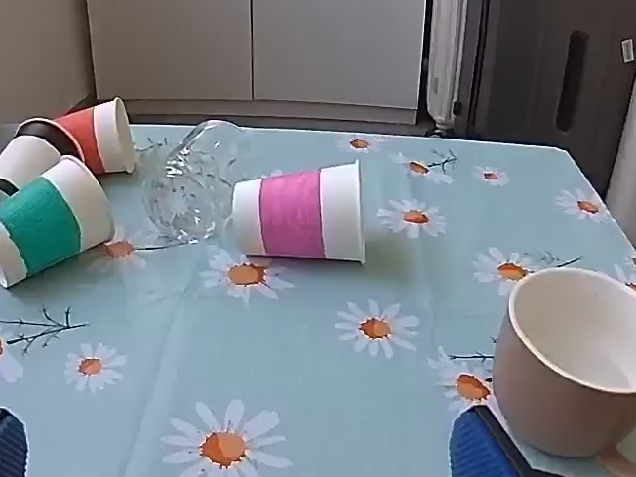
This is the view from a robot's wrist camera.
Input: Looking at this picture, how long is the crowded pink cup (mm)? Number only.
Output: 92
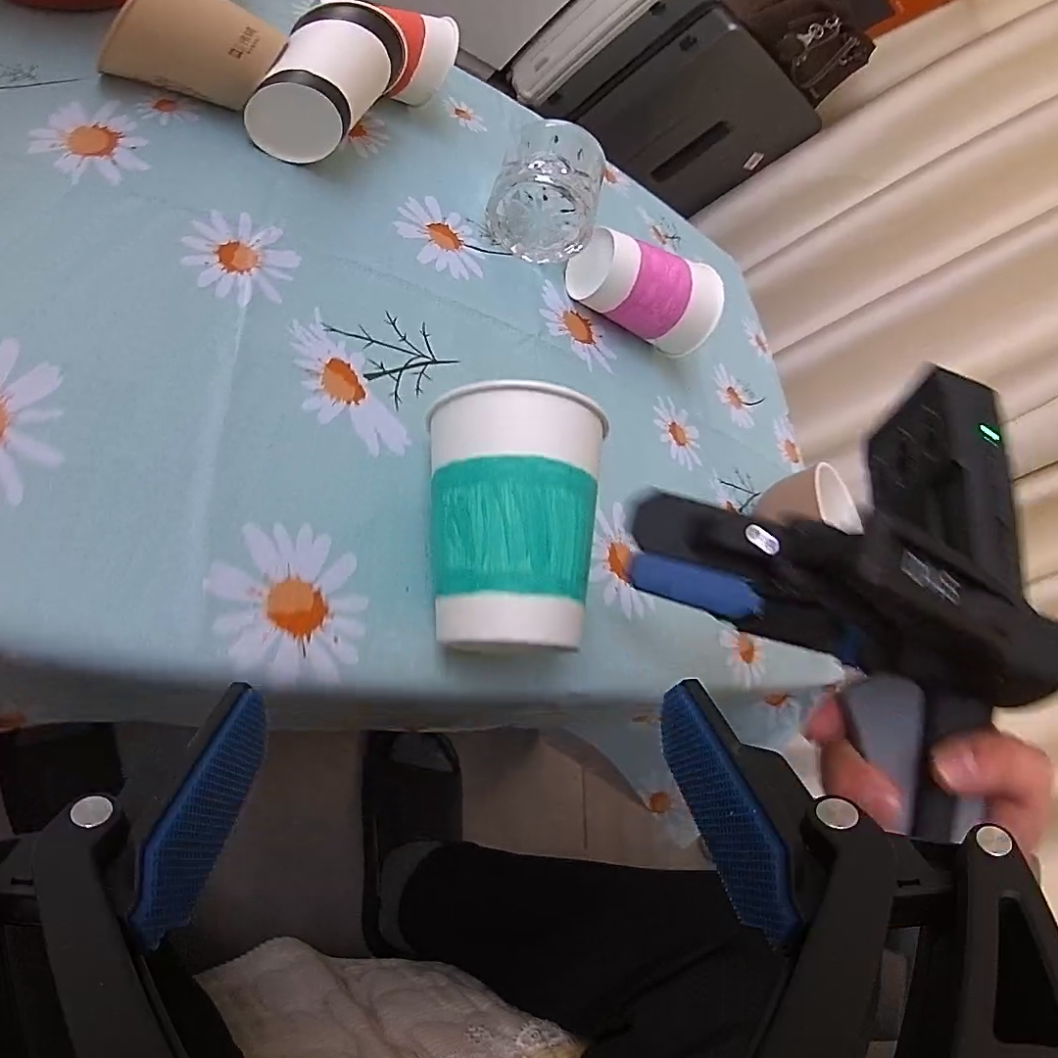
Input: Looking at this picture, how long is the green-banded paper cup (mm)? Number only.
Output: 94
